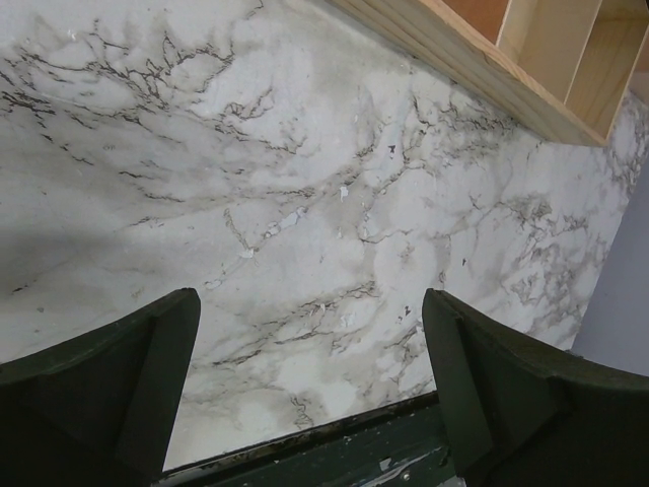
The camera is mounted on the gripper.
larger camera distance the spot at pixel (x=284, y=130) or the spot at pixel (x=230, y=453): The spot at pixel (x=230, y=453)
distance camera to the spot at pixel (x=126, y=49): 15 cm
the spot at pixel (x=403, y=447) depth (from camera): 40 cm
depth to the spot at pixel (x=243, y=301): 22 cm
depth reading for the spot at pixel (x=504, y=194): 37 cm
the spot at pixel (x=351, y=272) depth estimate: 27 cm
